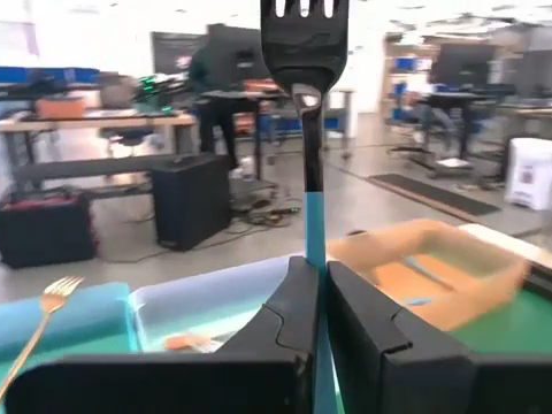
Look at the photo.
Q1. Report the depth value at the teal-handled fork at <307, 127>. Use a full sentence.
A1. The teal-handled fork at <307, 127> has a depth from the camera of 10.8 centimeters.

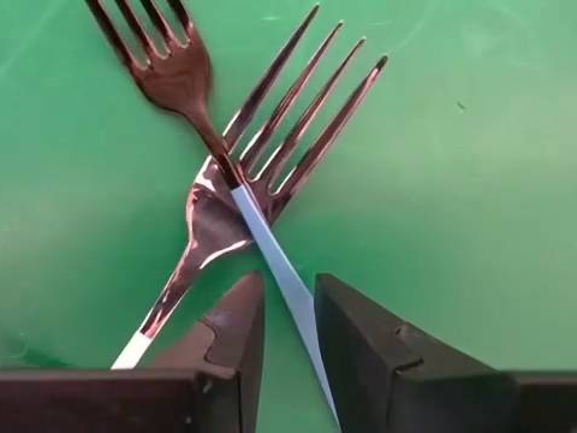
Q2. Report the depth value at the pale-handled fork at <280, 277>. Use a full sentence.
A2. The pale-handled fork at <280, 277> has a depth from the camera of 11.7 centimeters.

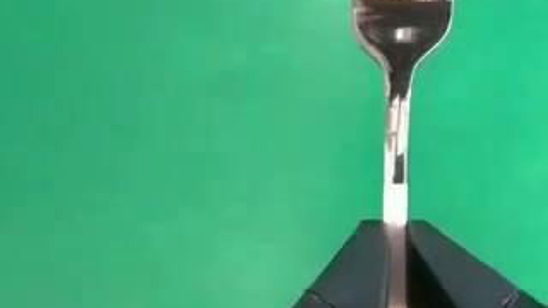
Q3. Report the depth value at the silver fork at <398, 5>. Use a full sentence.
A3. The silver fork at <398, 5> has a depth from the camera of 10.3 centimeters.

